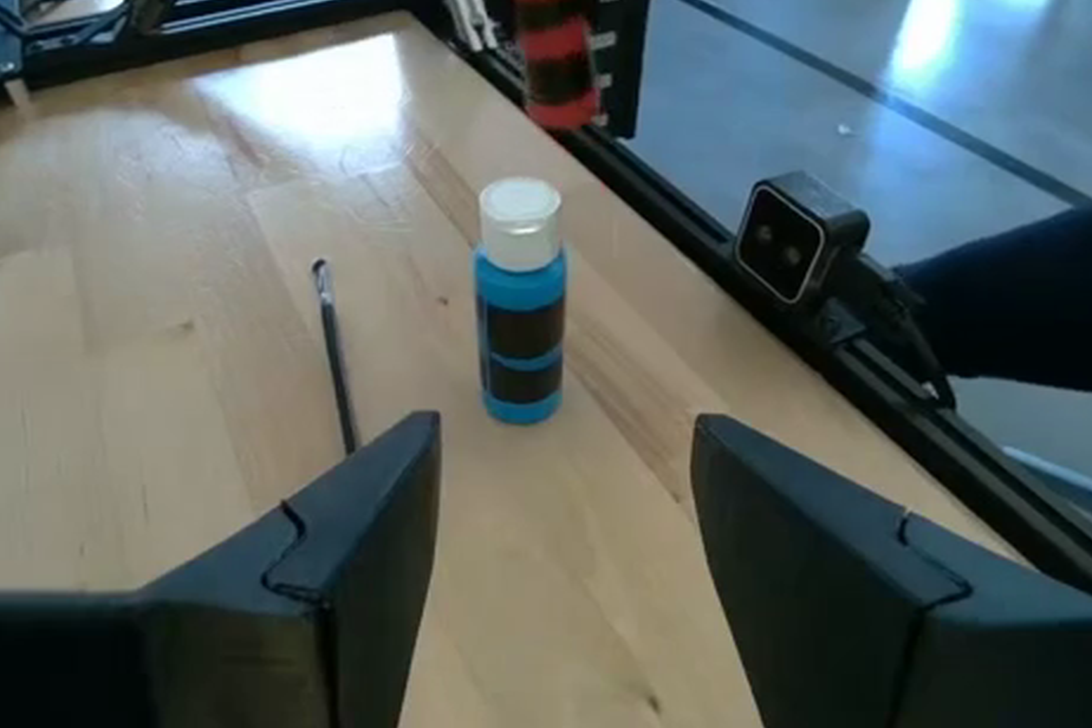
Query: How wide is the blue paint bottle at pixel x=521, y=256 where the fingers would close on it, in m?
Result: 0.030 metres.
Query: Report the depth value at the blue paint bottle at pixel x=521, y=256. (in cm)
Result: 25.7 centimetres.
